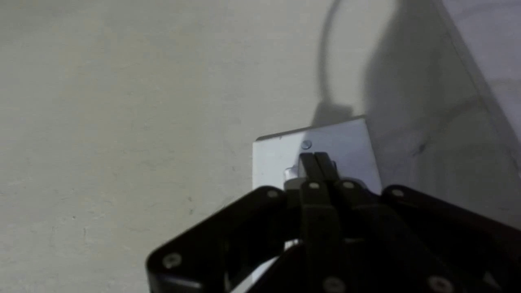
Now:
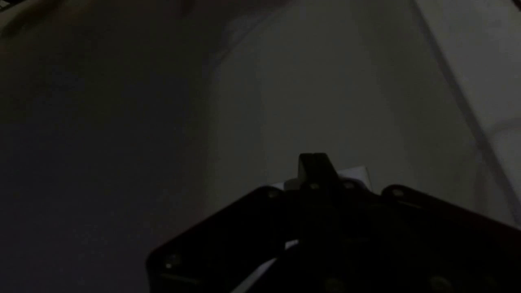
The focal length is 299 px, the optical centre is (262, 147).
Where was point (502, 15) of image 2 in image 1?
out of view
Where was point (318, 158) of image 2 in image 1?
on the gripper
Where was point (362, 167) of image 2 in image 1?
[361, 121]
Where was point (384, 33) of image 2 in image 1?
out of view
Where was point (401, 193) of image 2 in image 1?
on the gripper
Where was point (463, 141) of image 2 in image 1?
[465, 94]
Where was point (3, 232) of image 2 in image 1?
out of view
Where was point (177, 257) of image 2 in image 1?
on the gripper
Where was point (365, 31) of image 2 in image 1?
out of view
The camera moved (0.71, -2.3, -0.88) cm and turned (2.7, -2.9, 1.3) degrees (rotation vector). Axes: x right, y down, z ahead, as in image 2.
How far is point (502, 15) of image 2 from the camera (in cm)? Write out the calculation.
In image 1: out of view, so can't triangulate
Depth by eye ≈ 22.5 cm
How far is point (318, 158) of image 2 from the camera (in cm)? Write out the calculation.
In image 1: it moves with the camera, so can't triangulate
Depth by eye ≈ 16.0 cm
